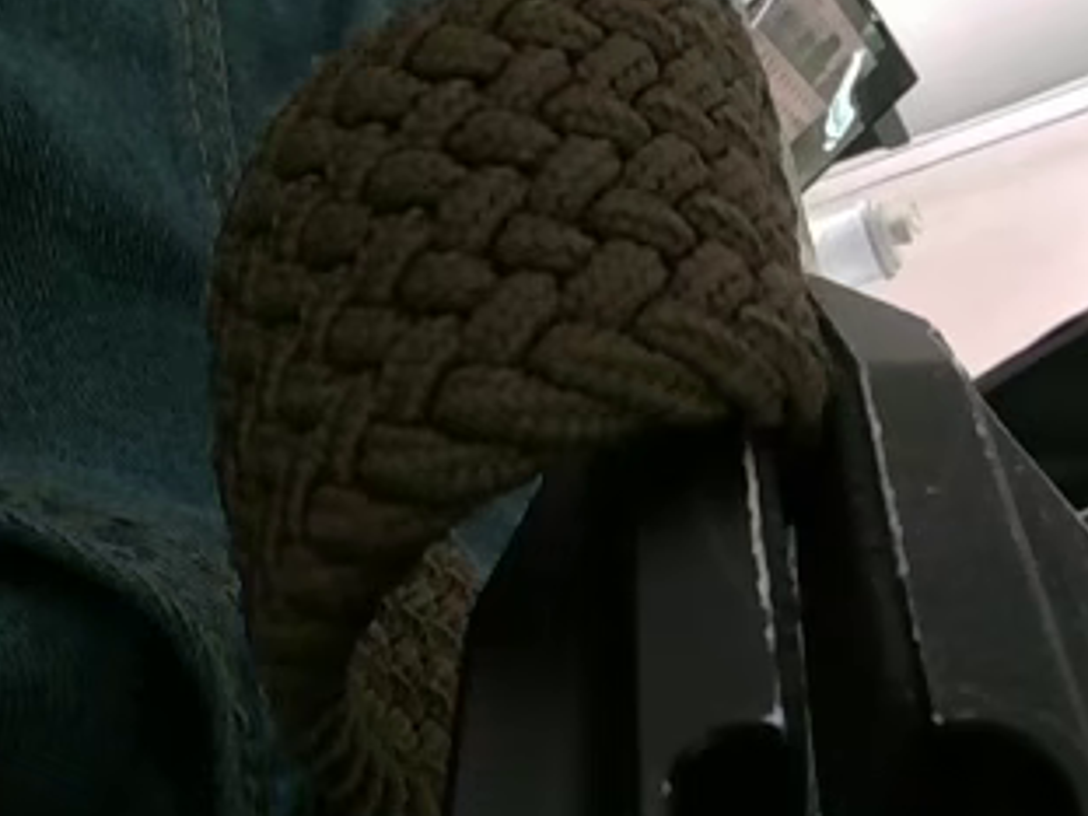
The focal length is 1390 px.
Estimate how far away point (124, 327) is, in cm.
15.5
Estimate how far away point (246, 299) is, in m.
0.08
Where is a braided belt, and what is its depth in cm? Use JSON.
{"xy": [512, 250], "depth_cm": 7.5}
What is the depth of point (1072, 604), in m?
0.07
